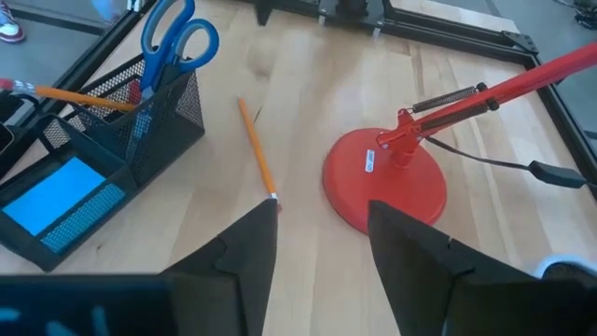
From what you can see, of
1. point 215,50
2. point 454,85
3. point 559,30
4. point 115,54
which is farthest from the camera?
point 559,30

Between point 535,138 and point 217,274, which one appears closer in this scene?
point 217,274

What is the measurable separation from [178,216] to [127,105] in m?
0.118

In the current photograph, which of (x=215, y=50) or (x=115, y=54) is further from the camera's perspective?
(x=115, y=54)

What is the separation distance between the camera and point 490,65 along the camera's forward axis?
588 mm

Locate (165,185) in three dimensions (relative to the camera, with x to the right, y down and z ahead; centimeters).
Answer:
(-14.3, 1.7, 32.9)

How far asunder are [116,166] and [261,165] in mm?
149

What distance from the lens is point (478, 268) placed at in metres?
0.061

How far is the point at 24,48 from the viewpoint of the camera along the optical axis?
147.2 cm

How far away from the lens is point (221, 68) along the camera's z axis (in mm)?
456

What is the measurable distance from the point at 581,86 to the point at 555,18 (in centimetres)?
97.0

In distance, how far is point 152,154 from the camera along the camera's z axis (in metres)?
0.308

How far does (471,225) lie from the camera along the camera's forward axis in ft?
1.190

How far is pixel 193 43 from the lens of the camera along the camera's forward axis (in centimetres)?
48.0

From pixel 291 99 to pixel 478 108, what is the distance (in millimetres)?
239

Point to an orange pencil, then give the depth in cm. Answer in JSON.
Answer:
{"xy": [76, 95], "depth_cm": 24.6}

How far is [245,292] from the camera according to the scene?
0.068 m

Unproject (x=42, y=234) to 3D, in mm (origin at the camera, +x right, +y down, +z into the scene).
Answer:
(-206, 52, 244)
